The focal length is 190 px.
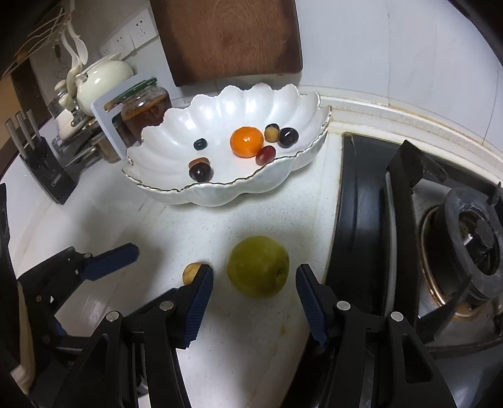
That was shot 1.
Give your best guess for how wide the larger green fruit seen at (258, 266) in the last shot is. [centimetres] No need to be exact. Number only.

5

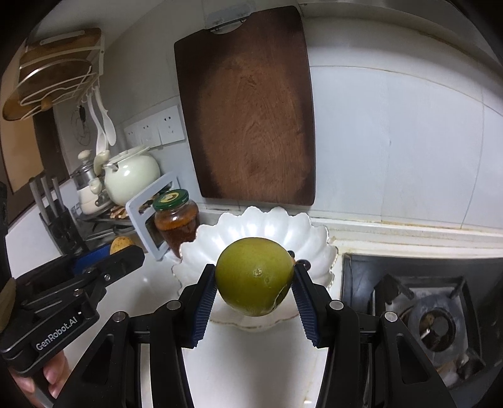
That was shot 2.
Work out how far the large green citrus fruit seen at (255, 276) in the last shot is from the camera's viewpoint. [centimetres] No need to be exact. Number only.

10

